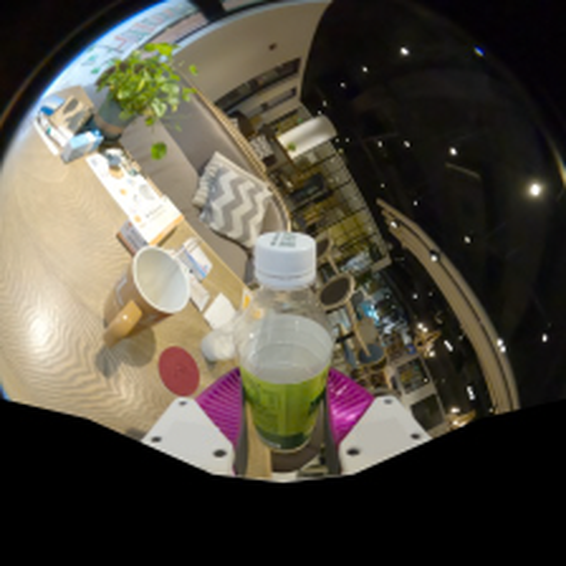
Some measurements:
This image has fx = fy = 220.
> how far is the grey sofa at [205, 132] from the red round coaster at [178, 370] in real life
139.2 cm
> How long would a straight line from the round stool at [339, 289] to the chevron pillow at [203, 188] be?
181.7 cm
